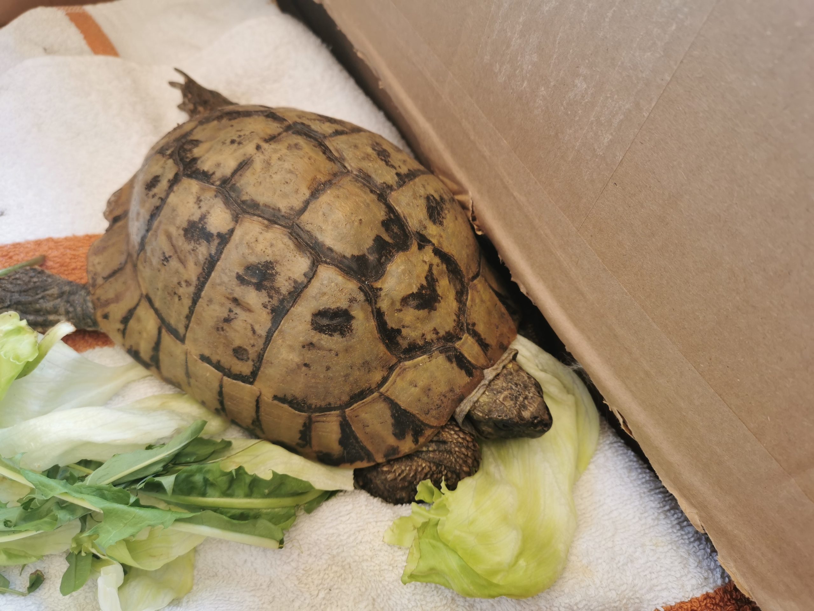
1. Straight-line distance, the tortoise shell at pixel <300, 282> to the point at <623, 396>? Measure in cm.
13.0 centimeters
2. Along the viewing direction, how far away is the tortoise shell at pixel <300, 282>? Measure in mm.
262 millimeters
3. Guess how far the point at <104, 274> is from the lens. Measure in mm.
312 millimeters
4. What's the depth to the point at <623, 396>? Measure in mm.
264 millimeters
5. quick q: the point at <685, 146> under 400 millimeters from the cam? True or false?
True
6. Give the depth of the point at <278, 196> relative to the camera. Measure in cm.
26.6 centimeters
